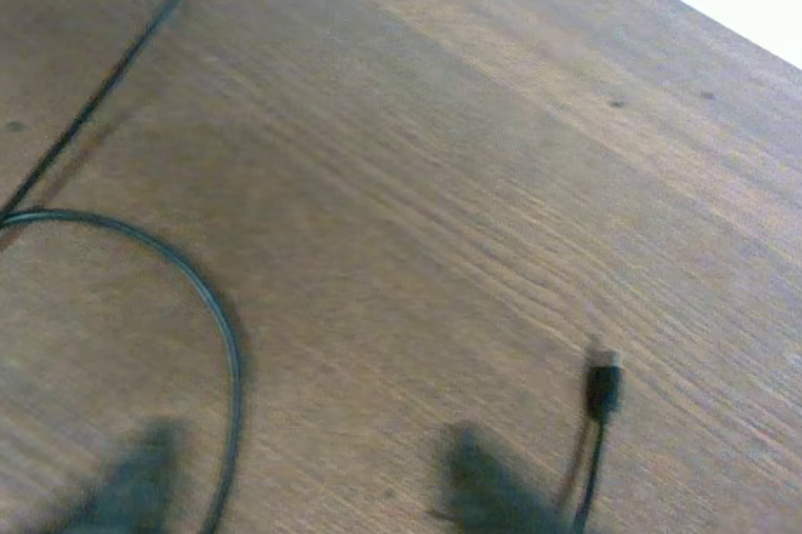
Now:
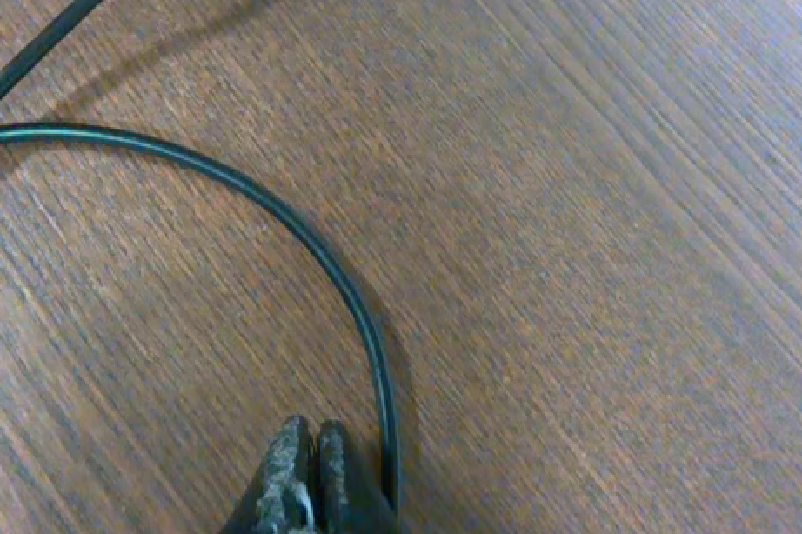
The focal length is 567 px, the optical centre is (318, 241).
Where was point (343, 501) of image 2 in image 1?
on the gripper
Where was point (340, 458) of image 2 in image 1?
on the gripper
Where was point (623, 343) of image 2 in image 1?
[334, 283]
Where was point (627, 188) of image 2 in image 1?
[322, 188]
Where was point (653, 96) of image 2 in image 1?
[330, 121]
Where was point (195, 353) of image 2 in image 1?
[80, 377]
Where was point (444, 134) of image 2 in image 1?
[197, 196]
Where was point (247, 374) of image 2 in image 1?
[113, 378]
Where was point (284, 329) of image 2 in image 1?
[128, 346]
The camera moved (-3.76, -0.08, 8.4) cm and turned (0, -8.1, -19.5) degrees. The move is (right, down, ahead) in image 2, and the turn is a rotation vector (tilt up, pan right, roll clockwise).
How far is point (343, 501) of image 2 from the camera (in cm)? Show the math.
In image 1: it moves with the camera, so can't triangulate
Depth by eye: about 6.5 cm
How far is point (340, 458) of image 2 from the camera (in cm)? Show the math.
In image 1: it moves with the camera, so can't triangulate
Depth by eye: about 7.6 cm
